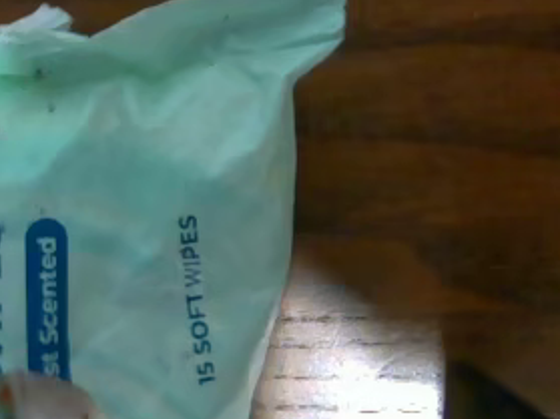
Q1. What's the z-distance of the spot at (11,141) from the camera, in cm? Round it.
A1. 7

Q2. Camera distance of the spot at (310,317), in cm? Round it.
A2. 11

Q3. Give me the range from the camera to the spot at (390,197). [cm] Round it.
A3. 10

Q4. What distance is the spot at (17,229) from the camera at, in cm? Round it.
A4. 7

